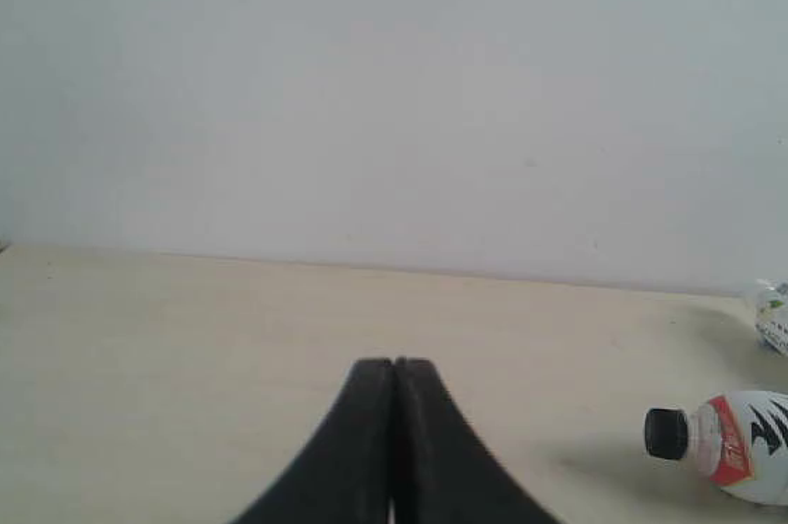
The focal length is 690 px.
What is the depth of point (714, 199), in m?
0.683
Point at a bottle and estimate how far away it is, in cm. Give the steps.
Location: (767, 446)
Endpoints: (743, 391), (743, 498)
Apparent span = 498 − 391 = 107 px
Physical span ≈ 6.1 cm
Distance = focal length × physical span / apparent span = 690 × 6.1 / 107 = 39.3 cm
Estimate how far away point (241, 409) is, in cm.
49.1
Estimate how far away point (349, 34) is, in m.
0.615
